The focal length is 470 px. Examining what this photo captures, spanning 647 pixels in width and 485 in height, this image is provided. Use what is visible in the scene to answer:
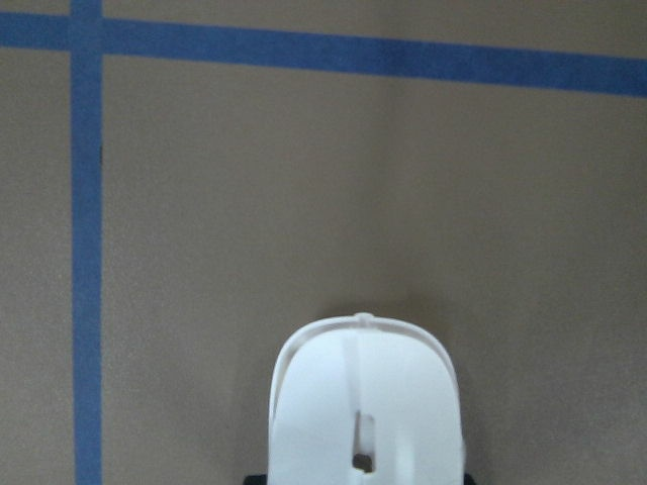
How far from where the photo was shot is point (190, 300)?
0.157m

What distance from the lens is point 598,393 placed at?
15.3 centimetres

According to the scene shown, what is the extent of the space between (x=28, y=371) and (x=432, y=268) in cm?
14.6

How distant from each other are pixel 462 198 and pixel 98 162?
116 millimetres

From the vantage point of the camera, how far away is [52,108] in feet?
0.488

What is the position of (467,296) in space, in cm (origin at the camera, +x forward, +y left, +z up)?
(15.0, -4.6, -1.7)

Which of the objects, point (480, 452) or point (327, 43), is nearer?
point (327, 43)

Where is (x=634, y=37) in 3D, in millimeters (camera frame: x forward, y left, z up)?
(132, -88, 59)

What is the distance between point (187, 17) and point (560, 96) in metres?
0.113

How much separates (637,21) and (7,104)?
0.192 meters

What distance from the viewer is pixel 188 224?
6.00 inches

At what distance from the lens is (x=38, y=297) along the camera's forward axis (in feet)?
0.529

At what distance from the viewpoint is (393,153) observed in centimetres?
14.3

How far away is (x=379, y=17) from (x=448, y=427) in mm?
125

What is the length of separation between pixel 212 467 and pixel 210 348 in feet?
0.151

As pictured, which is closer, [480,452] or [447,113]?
[447,113]

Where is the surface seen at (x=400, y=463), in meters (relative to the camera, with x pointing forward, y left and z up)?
(0.147, -0.024, -0.069)

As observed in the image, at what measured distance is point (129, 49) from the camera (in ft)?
0.470

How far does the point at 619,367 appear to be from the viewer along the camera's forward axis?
15.1cm

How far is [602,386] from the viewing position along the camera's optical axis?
15.3 centimetres
